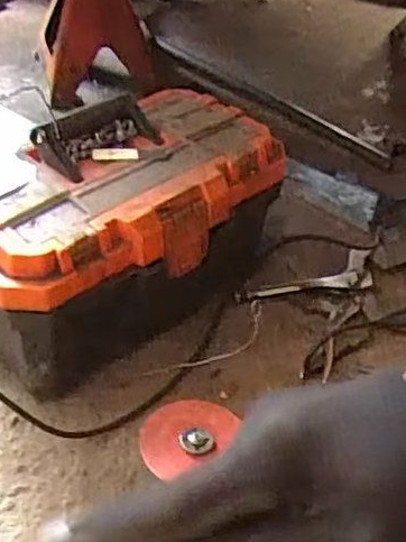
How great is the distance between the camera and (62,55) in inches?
48.54

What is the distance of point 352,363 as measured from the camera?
0.817 metres

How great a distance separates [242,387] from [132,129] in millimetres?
316

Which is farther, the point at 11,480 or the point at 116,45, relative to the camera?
the point at 116,45

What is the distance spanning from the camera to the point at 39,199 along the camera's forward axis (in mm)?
662

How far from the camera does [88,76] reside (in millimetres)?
1302

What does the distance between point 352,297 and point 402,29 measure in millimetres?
935

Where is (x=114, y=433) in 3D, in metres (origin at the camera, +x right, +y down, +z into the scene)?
(-0.092, 0.171, 0.713)

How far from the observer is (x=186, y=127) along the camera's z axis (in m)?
0.798

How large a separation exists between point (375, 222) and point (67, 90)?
1.965ft

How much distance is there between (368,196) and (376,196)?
0.47 inches

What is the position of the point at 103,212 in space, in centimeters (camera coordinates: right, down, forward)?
(-9.5, -5.6, 65.9)

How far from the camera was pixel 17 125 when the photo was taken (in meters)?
1.228

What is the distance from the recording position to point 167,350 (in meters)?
0.801

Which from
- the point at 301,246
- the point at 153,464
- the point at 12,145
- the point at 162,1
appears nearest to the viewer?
the point at 153,464

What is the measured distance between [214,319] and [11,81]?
0.799 meters

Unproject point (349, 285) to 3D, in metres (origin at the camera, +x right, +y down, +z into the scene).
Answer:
(0.187, 0.019, 0.901)

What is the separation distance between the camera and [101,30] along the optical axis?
1.275m

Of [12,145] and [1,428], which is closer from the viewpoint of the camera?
[1,428]

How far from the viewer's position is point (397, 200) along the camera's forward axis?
109.3 centimetres

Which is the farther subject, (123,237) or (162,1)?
(162,1)

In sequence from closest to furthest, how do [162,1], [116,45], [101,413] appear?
[101,413], [116,45], [162,1]

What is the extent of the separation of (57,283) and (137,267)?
0.087 metres
